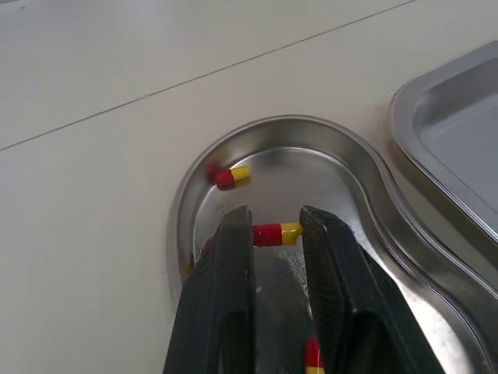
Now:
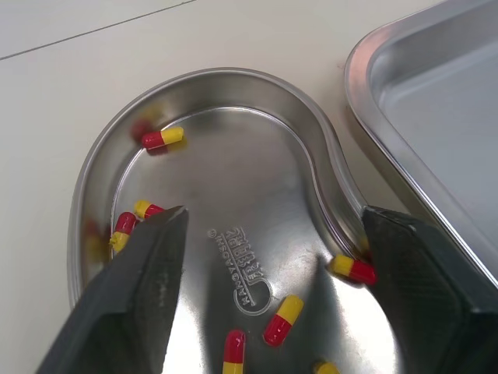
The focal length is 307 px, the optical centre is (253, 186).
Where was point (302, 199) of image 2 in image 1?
[359, 225]
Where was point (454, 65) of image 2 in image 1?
[485, 102]
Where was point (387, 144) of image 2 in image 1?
[434, 173]
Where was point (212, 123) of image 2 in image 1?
[272, 161]
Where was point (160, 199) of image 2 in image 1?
hidden
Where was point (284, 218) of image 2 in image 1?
hidden
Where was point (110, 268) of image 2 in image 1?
on the gripper
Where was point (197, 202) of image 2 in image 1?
hidden
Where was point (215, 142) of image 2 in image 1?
[277, 177]
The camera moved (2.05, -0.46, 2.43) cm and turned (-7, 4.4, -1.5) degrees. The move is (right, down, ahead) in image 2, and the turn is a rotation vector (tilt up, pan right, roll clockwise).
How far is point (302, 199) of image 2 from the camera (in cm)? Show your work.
In image 1: (359, 225)
Lens distortion: small
With the camera's turn undone = (359, 225) rotated by (7, -4.4, 1.5) degrees = (332, 189)
Disparity in x = 332 - 302 = 30 px
Pixels from centre = 332 - 253 = 79 px
Depth = (focal length * move right - pixels from centre * move ahead) / disparity = (307 * 2.05 - 79 * 2.43) / 30 = (629.35 - 191.97) / 30 = 437.38 / 30 = 14.6 cm
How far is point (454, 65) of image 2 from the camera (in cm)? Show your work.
In image 1: (485, 102)
Lens distortion: small
With the camera's turn undone = (485, 102) rotated by (7, -4.4, 1.5) degrees = (461, 72)
Disparity in x = 461 - 454 = 7 px, too small to triangulate
Depth by eye: about 17.9 cm
